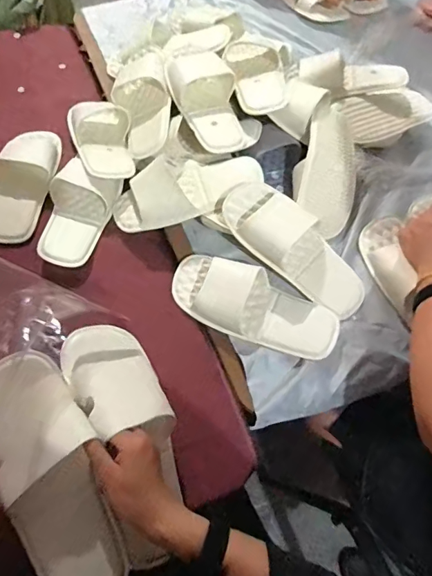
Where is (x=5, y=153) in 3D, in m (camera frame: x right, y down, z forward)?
(-0.344, -0.219, 0.699)

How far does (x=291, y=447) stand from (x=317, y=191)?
69.1 cm

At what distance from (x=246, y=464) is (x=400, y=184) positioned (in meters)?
0.524

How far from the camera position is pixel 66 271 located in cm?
63.5

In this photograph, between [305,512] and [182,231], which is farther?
[305,512]

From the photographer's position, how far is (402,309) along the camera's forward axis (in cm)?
63.5

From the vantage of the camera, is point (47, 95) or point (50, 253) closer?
point (50, 253)

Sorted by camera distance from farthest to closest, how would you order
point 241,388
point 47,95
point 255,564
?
point 47,95
point 241,388
point 255,564

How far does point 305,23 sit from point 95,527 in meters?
1.009

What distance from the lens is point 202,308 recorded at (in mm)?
617

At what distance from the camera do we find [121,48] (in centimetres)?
86.4

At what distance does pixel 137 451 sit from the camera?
423 millimetres

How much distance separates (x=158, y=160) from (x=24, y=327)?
0.315 metres

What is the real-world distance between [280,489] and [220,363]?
0.633 metres

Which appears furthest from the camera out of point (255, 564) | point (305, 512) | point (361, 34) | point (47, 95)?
point (305, 512)

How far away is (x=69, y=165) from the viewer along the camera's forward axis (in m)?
0.697

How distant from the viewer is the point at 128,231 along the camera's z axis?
0.666 m

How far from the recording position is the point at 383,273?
65.5cm

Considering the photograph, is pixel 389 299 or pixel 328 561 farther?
pixel 328 561

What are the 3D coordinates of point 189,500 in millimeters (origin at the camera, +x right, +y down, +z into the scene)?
(-32, 259, 522)

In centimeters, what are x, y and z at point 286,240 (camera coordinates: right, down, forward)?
(9.8, -6.5, 60.7)

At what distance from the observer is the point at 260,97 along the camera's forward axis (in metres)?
0.700

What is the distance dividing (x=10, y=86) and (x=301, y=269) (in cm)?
65.1
